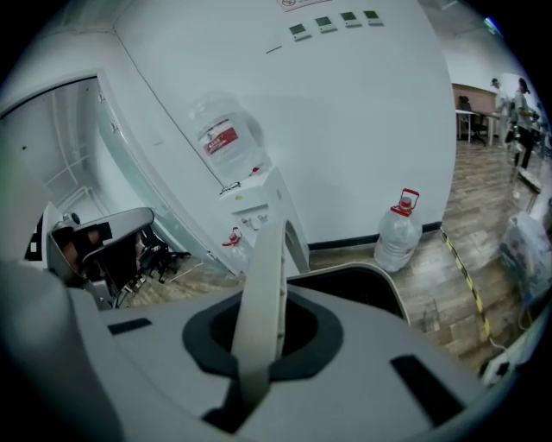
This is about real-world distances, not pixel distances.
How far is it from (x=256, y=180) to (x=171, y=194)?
0.70 meters

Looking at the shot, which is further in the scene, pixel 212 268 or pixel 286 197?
pixel 212 268

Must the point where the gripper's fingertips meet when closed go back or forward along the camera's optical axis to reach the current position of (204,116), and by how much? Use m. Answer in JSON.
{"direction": "forward", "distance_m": 0.318}

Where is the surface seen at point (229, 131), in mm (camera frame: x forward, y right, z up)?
(478, -182, 379)

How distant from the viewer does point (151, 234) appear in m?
1.76

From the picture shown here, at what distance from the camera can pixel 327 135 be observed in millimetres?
554

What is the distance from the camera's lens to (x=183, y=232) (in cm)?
103.9

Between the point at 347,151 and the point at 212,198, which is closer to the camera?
the point at 347,151

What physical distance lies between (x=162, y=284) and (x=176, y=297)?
707 mm

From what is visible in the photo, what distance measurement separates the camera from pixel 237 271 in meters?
1.27

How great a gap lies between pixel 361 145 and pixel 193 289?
2.08 meters

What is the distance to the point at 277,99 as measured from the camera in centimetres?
49.9

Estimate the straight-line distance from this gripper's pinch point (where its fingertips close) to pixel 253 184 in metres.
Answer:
0.51

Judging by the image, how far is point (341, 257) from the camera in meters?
0.95

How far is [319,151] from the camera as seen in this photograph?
24.30 inches

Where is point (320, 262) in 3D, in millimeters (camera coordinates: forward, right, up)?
(1011, 392, -340)

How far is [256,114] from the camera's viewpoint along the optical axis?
1.858 feet

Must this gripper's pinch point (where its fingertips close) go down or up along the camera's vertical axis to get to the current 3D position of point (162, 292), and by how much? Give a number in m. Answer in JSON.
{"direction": "down", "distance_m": 1.104}

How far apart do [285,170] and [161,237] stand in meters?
2.59

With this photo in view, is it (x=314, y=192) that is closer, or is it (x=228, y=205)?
(x=228, y=205)

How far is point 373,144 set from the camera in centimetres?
50.8

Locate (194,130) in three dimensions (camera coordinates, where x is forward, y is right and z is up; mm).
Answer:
(486, -366, 421)

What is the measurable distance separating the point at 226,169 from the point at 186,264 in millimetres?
2018

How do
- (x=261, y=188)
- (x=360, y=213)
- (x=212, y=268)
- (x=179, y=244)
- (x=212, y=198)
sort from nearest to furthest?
(x=261, y=188) < (x=360, y=213) < (x=212, y=198) < (x=212, y=268) < (x=179, y=244)

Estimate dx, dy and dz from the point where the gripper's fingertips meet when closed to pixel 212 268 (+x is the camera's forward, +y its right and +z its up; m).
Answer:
(1.426, -0.762, -0.565)

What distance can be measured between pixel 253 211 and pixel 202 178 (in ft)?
1.81

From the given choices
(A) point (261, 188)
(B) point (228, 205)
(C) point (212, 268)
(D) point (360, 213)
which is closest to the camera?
(A) point (261, 188)
